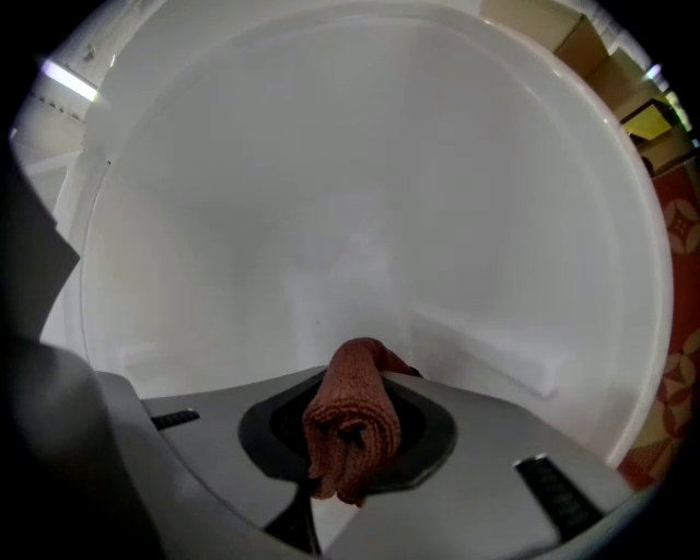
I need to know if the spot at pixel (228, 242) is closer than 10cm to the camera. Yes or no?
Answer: No
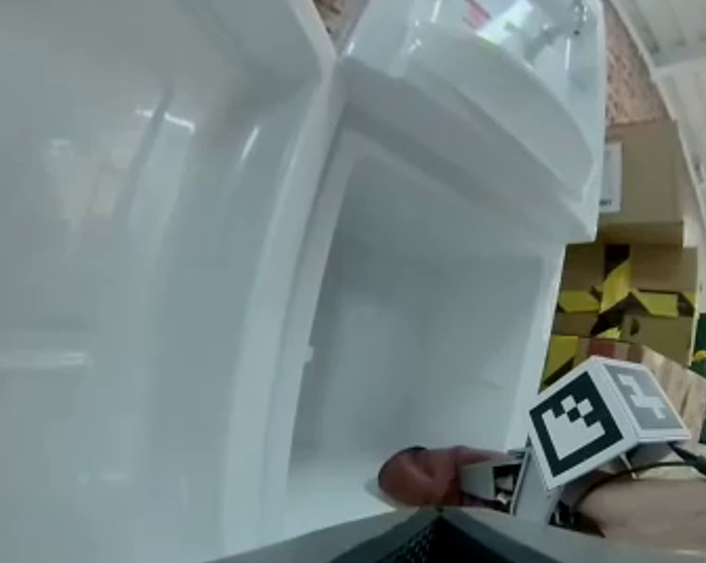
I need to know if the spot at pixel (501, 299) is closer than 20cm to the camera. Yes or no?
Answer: No
